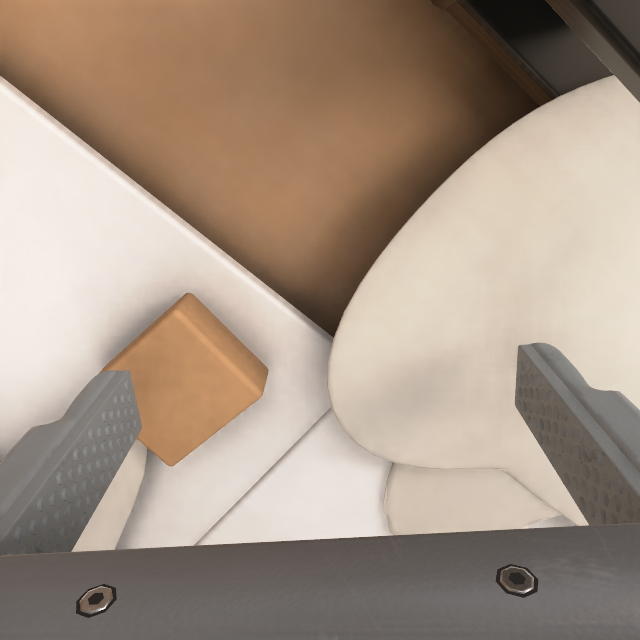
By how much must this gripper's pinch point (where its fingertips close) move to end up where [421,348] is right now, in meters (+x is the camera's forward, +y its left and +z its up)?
(0.014, -0.031, 0.011)

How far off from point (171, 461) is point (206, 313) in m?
0.052

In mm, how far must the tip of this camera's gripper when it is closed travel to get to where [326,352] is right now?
31

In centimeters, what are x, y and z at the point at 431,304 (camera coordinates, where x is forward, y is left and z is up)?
(17.1, -3.4, 0.5)

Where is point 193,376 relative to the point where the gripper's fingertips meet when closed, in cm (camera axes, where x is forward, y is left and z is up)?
(1.5, 4.2, 0.2)

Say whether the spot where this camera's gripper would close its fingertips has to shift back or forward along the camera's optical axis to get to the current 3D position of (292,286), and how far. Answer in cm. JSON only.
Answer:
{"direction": "forward", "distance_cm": 3.8}

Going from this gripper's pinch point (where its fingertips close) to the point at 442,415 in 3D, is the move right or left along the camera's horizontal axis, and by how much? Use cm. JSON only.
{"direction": "right", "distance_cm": 4.0}

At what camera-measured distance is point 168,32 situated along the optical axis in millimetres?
171

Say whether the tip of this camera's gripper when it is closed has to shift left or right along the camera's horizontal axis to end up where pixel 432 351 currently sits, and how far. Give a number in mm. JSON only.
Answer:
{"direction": "right", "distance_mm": 35}

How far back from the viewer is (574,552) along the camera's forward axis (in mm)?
68

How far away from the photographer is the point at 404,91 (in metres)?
0.175

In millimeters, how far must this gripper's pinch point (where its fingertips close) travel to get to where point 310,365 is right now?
33

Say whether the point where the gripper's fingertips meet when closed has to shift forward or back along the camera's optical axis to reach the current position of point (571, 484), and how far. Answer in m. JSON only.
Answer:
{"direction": "back", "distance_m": 0.040}

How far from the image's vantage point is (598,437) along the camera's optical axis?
11.2cm

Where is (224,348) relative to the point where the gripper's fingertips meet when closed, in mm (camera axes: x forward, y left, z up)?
(16, 32, 11)

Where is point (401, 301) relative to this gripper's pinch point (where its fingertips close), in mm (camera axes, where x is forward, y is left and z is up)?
(9, -24, 25)

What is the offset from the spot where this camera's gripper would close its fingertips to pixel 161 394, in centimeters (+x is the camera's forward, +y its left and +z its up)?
(1.8, 5.3, -0.4)

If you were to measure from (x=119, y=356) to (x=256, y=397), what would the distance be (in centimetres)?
4.7

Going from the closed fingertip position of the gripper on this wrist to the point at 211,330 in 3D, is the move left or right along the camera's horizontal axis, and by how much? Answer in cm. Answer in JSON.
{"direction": "left", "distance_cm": 3.6}

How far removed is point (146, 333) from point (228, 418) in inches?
1.51
